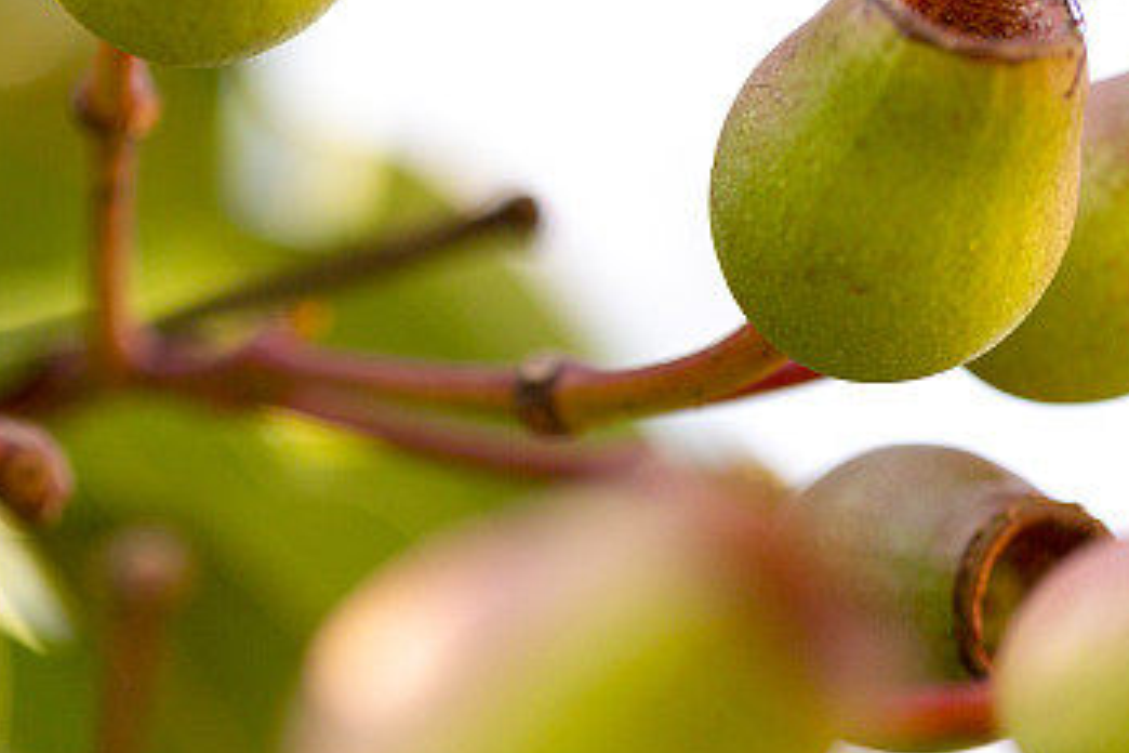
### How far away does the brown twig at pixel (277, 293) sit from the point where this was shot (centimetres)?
27.2

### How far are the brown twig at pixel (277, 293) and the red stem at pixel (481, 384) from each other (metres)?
0.025

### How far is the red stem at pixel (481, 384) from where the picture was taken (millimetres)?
252

